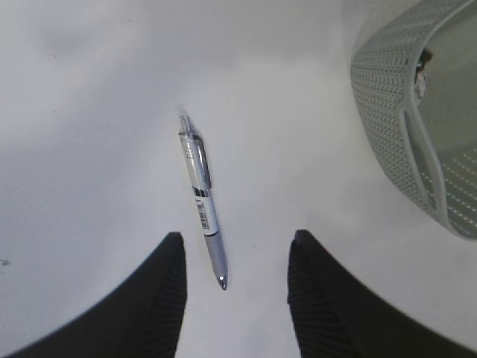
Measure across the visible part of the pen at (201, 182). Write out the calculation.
True size ≈ 14.5 cm
Edges: (184, 113), (227, 282)
Size in the image = √((227 - 184)² + (282 - 113)²) = 174 px
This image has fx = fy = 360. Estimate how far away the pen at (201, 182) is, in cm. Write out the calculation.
Depth = focal length × true size / size in the image = 360 × 14.5 / 174 = 30.0 cm
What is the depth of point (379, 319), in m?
0.071
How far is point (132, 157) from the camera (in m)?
0.267
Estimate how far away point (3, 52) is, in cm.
23.2
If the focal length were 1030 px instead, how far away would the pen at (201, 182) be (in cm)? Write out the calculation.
Depth = focal length × true size / size in the image = 1030 × 14.5 / 174 = 85.8 cm
